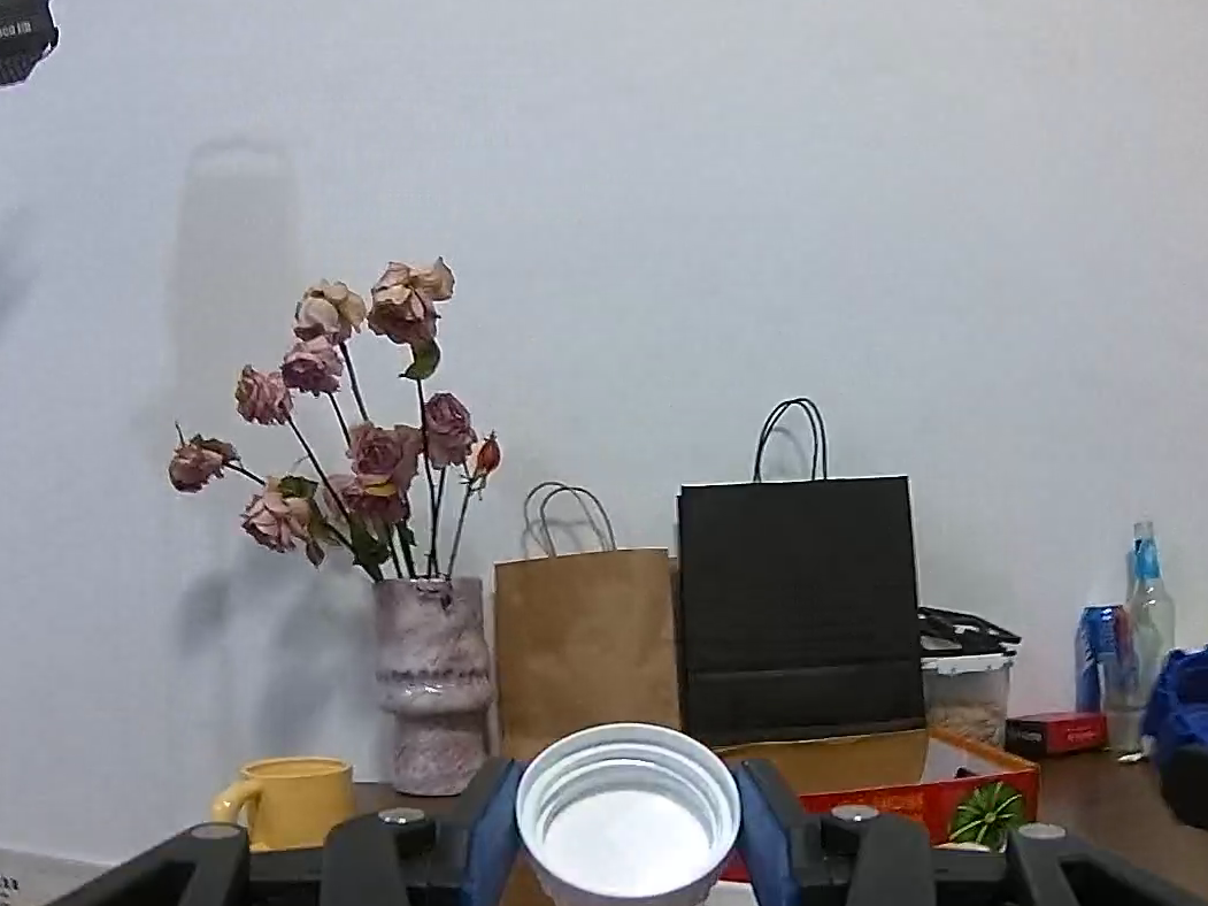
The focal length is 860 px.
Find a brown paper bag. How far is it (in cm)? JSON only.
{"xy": [581, 622], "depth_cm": 95.0}
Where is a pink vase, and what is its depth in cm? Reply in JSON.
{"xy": [435, 649], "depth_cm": 89.3}
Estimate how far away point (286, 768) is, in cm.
69.5
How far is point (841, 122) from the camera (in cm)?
102.1
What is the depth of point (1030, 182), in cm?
100.2
